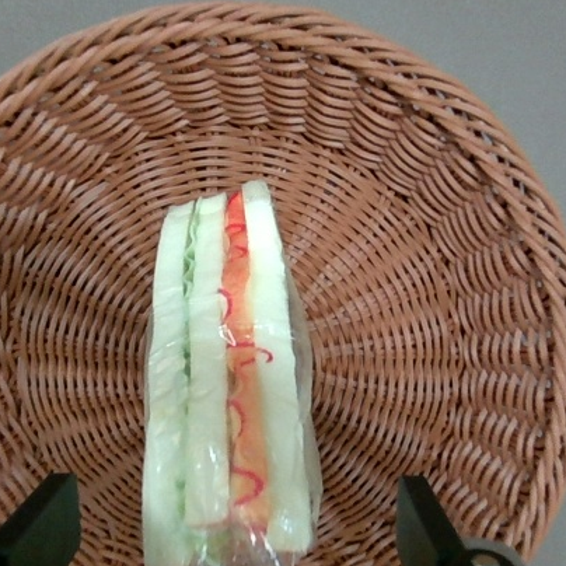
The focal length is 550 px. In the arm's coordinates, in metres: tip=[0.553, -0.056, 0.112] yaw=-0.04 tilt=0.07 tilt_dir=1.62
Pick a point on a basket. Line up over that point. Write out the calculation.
Basket: pixel (447, 248)
Going straight down, the gripper lands at: (242, 483)
Error right in the picture ≈ 0.088 m
Error up in the picture ≈ 0.072 m
Picture right, in the arm's axes = (cos(yaw), sin(yaw)) = (cos(-0.04), sin(-0.04)) = (0.999, -0.040)
Picture up, in the arm's axes = (-sin(yaw), cos(yaw)) = (0.040, 0.999)
Move = error right × picture right + error up × picture up = 0.088 × (0.999, -0.040) + 0.072 × (0.040, 0.999) = (0.091, 0.068) m
Goal = tip + move = (0.553, -0.056) + (0.091, 0.068) = (0.644, 0.012) m
Distance to move = √(0.091² + 0.068²) = 0.114 m
Lined up to begin with (within 0.02 m)? 0.114 ≥ 0.02, so no
